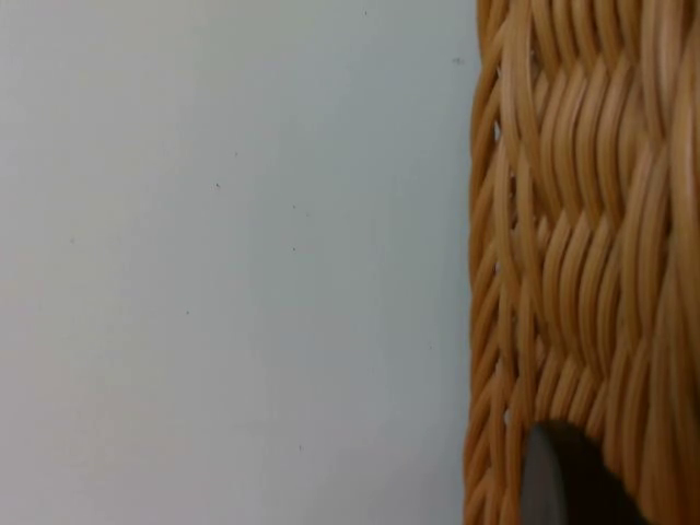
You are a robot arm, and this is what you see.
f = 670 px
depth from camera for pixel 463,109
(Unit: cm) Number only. 29.4
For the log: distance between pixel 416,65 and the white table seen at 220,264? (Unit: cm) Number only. 12.0
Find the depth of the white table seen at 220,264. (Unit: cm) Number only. 24.0
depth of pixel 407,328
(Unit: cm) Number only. 28.1
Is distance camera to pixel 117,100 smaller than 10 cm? No.
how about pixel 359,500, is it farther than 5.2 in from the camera Yes.
